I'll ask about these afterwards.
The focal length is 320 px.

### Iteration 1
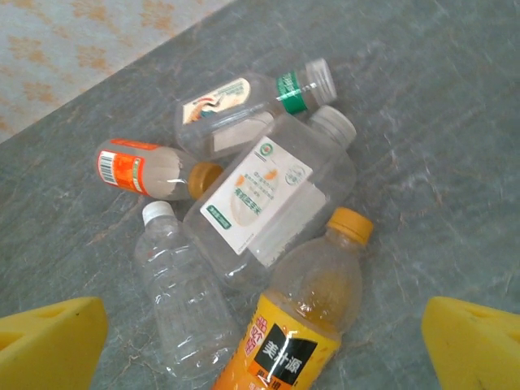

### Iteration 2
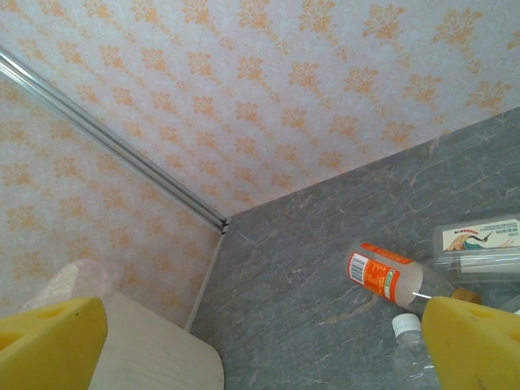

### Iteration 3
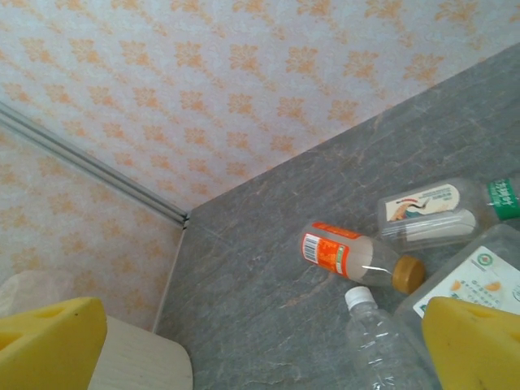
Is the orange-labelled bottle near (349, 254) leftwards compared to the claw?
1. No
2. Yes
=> 1
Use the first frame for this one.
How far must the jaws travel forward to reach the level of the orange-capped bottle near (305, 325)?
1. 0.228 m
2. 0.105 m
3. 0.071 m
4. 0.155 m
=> 3
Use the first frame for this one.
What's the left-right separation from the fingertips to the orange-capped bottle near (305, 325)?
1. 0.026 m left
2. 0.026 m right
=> 2
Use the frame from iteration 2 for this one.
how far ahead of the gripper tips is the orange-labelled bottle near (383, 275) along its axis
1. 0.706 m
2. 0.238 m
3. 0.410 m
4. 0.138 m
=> 2
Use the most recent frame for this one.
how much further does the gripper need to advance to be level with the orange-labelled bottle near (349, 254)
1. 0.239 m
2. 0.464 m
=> 1
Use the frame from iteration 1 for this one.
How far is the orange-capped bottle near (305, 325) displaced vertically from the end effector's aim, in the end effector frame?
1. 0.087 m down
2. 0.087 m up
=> 1
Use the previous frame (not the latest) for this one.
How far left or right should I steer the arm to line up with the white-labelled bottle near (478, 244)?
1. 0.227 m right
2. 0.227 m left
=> 1
